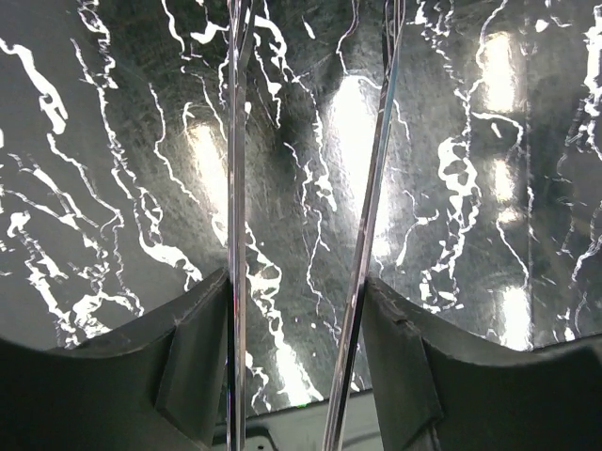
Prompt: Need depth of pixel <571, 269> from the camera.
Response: ~29.1cm.

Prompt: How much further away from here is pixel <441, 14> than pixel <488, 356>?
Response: ~15.6cm.

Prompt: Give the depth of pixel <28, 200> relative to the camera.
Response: ~25.0cm.

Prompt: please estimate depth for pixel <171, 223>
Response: ~26.1cm.

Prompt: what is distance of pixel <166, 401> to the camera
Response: ~7.1cm.

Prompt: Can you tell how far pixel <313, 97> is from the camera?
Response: ~23.4cm.

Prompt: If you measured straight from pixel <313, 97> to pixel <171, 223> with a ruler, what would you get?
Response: ~13.1cm.

